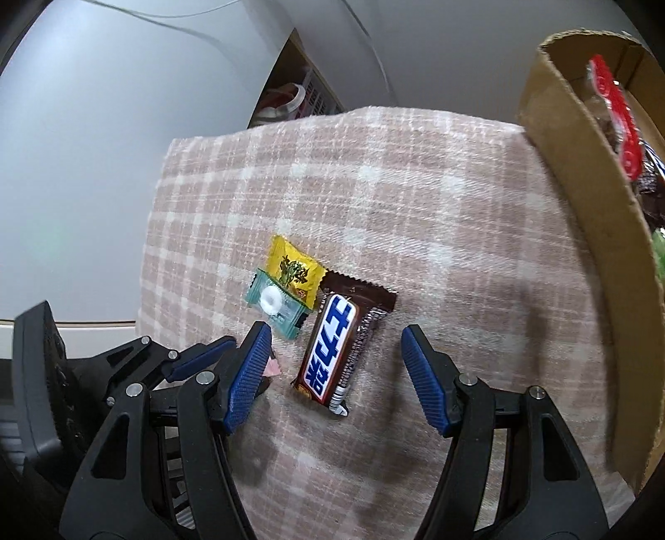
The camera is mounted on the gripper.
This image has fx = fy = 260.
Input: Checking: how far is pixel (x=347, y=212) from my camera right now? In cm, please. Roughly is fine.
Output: 15 cm
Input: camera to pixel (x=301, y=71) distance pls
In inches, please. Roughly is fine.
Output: 20 in
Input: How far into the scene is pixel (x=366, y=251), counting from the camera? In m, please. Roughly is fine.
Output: 0.14 m
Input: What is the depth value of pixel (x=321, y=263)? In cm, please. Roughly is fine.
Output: 15 cm
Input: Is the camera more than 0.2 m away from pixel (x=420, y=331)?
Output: no
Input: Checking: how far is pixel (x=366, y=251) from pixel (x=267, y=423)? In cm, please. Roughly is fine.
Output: 14 cm
